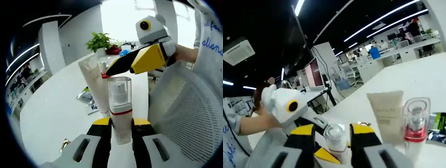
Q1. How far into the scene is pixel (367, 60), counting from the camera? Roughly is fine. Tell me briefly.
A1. 10 ft or so.

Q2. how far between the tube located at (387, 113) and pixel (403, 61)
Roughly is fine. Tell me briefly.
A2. 8 ft

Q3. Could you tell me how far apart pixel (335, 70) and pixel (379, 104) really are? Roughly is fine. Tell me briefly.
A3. It comes to 14 ft.

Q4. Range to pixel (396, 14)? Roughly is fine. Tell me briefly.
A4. The camera is 10 ft from pixel (396, 14).

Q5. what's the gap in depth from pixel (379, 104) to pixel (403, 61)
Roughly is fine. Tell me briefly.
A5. Approximately 6 ft.

